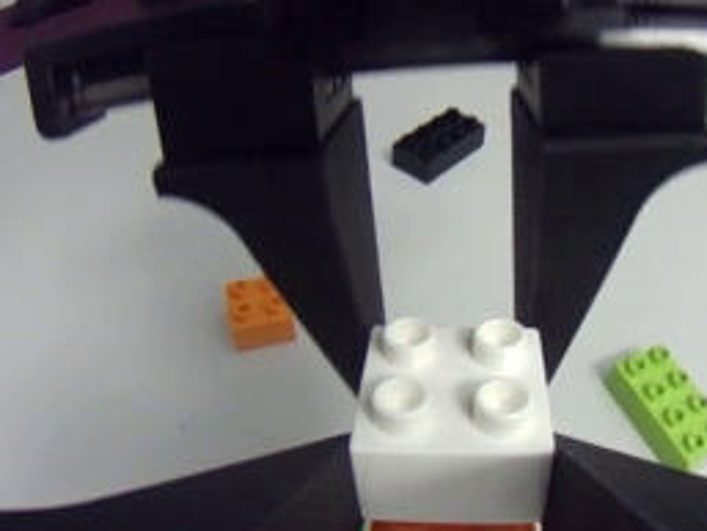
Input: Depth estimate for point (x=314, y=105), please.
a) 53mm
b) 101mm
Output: b
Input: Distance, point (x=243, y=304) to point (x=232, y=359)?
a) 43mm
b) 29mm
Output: b
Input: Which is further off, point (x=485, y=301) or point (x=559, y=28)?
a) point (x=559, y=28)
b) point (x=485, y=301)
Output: b
